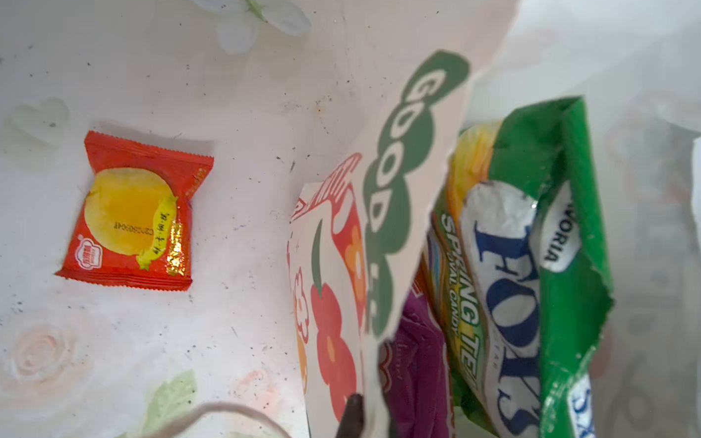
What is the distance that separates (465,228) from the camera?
12.0cm

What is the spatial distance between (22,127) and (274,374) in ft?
0.848

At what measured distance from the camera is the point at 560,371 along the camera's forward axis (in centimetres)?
9.2

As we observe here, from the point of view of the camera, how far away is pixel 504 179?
10.2 centimetres

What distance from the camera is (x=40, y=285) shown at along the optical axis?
0.826ft

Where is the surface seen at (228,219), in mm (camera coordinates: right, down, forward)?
(-103, 1, 291)

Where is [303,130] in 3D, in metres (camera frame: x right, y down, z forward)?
(-0.043, -0.078, 0.319)

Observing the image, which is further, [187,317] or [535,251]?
[187,317]

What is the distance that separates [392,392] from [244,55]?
289mm

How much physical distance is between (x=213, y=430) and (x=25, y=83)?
28.4 centimetres

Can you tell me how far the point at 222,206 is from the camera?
0.291 metres

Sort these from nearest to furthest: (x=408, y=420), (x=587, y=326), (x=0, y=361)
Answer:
(x=587, y=326) → (x=408, y=420) → (x=0, y=361)

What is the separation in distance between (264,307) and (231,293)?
30 millimetres

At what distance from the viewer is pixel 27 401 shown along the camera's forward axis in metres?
0.242

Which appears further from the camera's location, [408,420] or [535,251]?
[408,420]

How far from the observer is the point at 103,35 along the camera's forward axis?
281 millimetres

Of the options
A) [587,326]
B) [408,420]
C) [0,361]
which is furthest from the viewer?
[0,361]

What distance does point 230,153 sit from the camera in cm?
29.8

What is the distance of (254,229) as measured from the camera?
11.66 inches

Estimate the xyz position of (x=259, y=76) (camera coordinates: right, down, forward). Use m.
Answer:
(-0.082, -0.122, 0.313)

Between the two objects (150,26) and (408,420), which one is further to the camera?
(150,26)

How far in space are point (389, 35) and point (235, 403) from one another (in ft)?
1.185

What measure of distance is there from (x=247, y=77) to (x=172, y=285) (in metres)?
0.179
